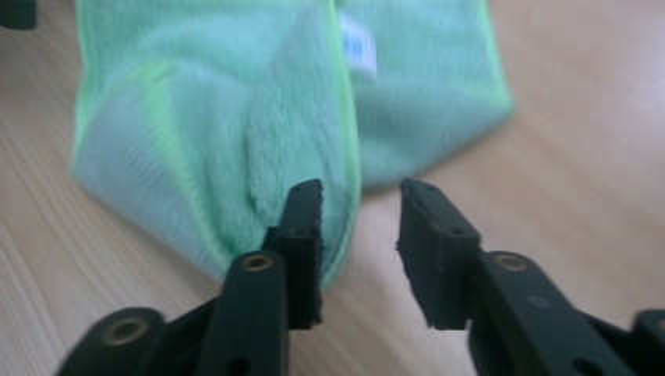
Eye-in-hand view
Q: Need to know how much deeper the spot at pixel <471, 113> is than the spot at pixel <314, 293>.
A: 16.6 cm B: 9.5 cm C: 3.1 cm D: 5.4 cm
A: B
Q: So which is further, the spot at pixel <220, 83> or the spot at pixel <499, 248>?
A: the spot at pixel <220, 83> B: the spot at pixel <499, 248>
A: A
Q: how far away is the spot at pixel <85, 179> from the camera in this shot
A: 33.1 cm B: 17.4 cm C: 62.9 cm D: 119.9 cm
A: B
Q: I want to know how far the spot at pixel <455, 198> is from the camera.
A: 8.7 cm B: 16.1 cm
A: B
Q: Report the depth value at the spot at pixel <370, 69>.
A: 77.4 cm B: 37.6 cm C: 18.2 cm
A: C
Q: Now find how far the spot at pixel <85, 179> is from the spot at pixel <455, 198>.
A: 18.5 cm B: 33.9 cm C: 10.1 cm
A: A
